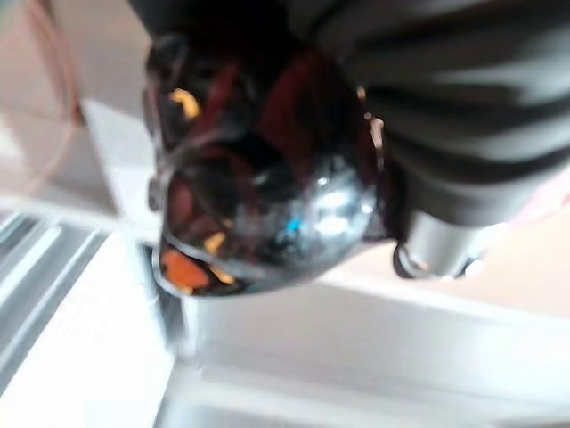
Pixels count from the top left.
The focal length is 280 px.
(1) Which is closest to the camera between the spot at pixel (142, 135) and the spot at pixel (280, 87)?
Solution: The spot at pixel (280, 87).
(2) How far is the spot at pixel (114, 27) from where the picture was taken in inches? No need to be exact.
Solution: 6 in.
(3) Give me the range from the camera to the spot at pixel (191, 150). Give it in inches. No need to be exact.
Solution: 3 in.
